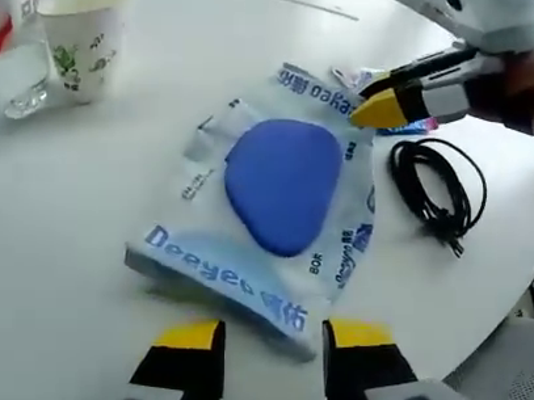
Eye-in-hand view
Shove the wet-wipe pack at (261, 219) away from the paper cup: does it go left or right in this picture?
Right.
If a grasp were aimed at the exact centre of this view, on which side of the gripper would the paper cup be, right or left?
Left.
